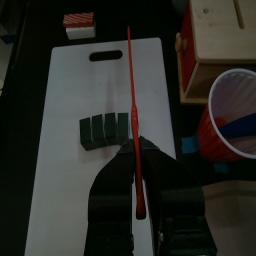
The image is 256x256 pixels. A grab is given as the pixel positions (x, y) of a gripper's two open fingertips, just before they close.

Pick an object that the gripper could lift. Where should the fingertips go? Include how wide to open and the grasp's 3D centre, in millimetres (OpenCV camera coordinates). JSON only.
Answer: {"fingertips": [[63, 31], [98, 30]], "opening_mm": 89, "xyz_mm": [-124, -188, 400]}

